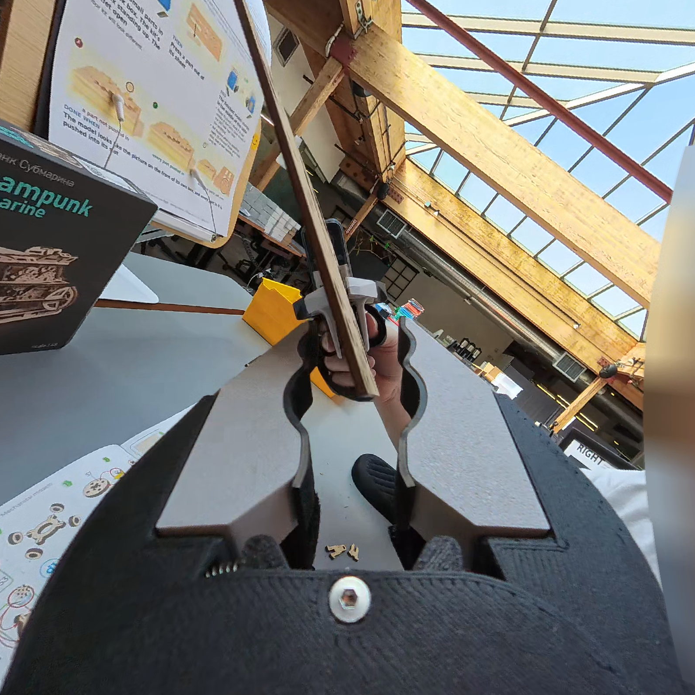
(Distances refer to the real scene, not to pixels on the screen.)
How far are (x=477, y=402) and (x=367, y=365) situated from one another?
38mm

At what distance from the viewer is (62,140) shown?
32.3cm

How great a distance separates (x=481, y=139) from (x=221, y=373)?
15.650 feet

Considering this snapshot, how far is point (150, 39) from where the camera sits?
1.214 ft

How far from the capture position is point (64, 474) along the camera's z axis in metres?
0.24

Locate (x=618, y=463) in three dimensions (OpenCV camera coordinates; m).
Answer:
(0.665, 0.285, 0.830)

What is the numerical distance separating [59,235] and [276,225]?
350.9 centimetres

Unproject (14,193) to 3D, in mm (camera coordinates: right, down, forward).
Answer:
(-201, -93, 224)

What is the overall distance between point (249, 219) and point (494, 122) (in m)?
3.21

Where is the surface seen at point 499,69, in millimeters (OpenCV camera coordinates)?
(1778, -3227, 4097)

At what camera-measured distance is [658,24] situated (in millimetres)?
3952

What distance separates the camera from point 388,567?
408 millimetres

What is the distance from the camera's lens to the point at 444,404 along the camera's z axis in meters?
0.09

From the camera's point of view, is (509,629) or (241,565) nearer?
(509,629)

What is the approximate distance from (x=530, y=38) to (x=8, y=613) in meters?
6.62

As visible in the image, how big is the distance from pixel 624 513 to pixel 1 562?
556mm

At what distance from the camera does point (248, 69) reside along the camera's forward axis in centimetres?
50.7

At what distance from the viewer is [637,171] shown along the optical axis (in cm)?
383.2

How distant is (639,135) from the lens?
4.71 m
